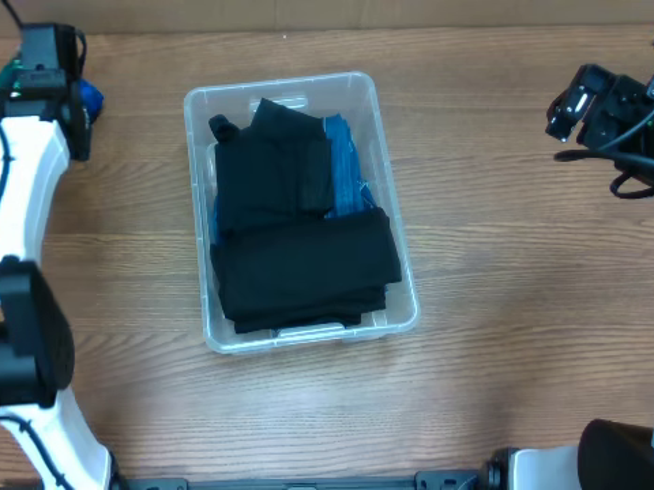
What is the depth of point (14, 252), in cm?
47.9
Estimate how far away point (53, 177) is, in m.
0.58
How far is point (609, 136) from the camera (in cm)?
53.5
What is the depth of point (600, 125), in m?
0.53
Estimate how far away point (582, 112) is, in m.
0.55
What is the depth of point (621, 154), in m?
0.54
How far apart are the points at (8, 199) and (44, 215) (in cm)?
4.4
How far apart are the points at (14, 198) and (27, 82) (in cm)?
19.0
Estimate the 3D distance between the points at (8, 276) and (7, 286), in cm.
0.8
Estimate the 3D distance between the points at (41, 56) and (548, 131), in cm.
50.5
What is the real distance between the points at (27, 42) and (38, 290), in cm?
30.8
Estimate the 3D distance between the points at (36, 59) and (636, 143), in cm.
57.1
